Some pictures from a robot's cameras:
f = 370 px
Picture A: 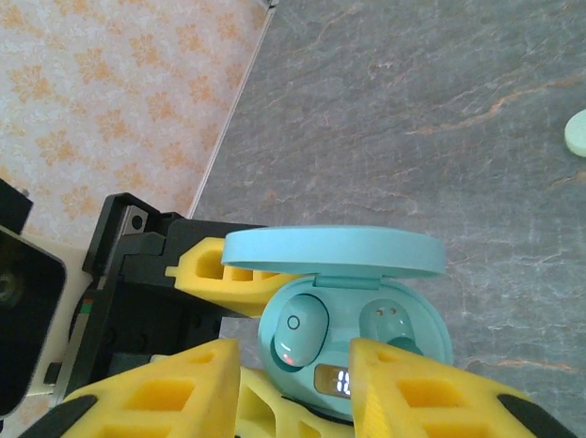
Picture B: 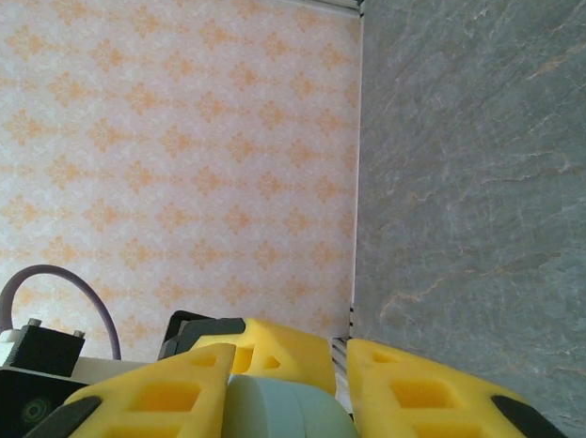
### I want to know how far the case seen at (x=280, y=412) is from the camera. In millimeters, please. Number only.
70

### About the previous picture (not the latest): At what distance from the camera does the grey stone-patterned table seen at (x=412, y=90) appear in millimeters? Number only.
461

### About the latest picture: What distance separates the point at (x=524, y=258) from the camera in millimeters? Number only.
368

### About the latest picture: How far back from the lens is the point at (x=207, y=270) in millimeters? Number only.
715

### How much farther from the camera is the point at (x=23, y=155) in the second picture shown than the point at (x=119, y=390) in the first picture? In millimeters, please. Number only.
552

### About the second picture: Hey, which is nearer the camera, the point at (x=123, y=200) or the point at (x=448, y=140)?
point at (x=448, y=140)

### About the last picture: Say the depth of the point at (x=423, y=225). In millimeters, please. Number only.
521

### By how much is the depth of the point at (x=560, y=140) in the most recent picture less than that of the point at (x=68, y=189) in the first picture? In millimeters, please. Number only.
258

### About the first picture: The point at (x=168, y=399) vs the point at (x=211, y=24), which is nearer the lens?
point at (x=168, y=399)

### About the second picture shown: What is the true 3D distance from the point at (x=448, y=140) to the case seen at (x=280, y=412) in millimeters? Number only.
477

